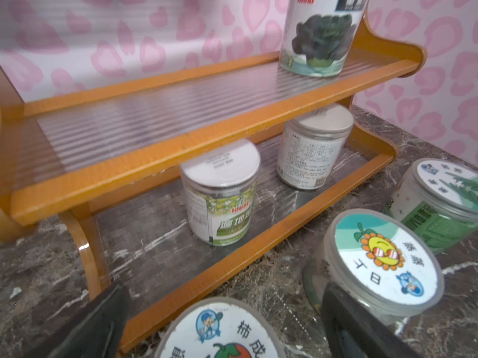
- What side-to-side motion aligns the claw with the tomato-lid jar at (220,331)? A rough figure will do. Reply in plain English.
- Lining my fingers up with the tomato-lid jar at (220,331) takes a sideways move of 2 millimeters left.
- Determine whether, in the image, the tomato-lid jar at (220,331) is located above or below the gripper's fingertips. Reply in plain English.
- In the image, the tomato-lid jar at (220,331) is below the gripper's fingertips.
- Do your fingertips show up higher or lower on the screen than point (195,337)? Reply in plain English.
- The fingertips are higher in the image.
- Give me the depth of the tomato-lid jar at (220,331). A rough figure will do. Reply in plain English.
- The estimated depth of the tomato-lid jar at (220,331) from the camera is 130 millimeters.
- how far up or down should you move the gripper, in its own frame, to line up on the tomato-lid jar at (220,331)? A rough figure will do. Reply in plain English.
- In the wrist camera image, the vertical offset of the tomato-lid jar at (220,331) from the gripper's pointing line is 54 millimeters down.
